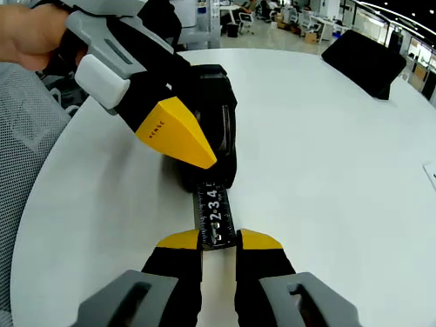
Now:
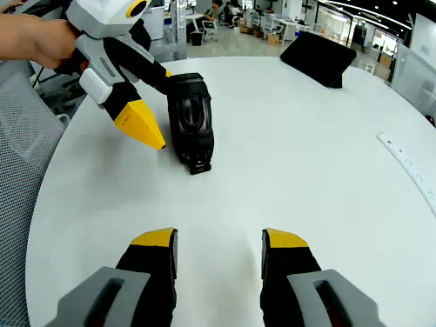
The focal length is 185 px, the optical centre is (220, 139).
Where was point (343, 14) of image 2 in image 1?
[380, 18]
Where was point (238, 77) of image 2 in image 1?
[275, 75]
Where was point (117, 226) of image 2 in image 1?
[99, 257]
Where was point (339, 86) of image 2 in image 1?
[386, 97]
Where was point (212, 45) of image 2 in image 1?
[248, 38]
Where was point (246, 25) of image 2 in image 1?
[284, 21]
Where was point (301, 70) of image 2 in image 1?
[345, 74]
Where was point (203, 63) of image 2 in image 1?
[237, 54]
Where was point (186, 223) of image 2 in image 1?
hidden
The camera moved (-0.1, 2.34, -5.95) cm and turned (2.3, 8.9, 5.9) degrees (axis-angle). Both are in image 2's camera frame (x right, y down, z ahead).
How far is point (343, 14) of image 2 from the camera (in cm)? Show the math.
Same point in image 1: (380, 18)
Lens distortion: too large to triangulate
Estimated depth ≈ 387.0 cm
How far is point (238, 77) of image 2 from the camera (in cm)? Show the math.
Same point in image 1: (275, 75)
Lens distortion: too large to triangulate
Estimated depth ≈ 39.2 cm
